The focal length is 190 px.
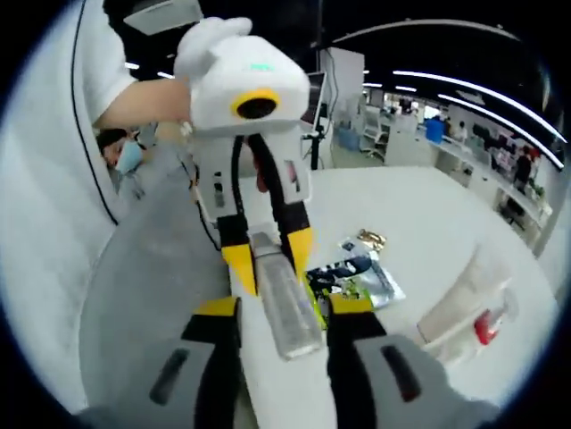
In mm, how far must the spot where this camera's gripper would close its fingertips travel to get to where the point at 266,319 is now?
156

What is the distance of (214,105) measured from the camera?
8.4cm

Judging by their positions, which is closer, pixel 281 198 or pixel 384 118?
pixel 281 198

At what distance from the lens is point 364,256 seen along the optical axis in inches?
13.26

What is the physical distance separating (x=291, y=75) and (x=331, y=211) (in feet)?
1.350

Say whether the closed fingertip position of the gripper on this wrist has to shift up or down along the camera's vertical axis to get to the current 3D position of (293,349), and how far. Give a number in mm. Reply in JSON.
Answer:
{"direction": "down", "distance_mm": 24}

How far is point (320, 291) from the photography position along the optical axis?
0.279 m

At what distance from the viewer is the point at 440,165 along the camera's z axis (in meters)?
2.167

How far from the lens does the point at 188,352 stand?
0.047 meters

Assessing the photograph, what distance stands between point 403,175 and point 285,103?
808mm

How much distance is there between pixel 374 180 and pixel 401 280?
44.9 centimetres

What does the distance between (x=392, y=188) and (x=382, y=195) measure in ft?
0.298

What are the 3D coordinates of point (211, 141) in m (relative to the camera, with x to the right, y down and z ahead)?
(-0.055, -0.054, 0.126)

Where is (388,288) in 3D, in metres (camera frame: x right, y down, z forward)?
(0.184, 0.131, 0.272)

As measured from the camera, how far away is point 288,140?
14.2 cm

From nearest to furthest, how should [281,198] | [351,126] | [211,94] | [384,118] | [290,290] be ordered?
[211,94] → [290,290] → [281,198] → [384,118] → [351,126]

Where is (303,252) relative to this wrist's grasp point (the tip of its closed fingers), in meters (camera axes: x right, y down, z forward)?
(0.005, -0.024, 0.019)

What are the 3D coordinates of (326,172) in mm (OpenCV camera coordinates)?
(162, -154, 675)

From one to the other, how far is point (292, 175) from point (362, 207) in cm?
39.7

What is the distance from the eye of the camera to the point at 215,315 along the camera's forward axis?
7.8 cm

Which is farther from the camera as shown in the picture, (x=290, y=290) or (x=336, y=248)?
(x=336, y=248)

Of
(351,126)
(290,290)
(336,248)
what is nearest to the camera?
(290,290)

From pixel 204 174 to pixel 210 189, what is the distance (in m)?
0.012

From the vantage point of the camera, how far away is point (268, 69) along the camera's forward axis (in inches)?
2.86

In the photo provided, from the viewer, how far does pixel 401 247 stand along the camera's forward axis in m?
0.354

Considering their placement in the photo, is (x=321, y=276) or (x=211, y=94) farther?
(x=321, y=276)

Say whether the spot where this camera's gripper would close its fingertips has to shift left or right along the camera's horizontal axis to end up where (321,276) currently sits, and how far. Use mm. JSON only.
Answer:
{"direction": "right", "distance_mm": 54}
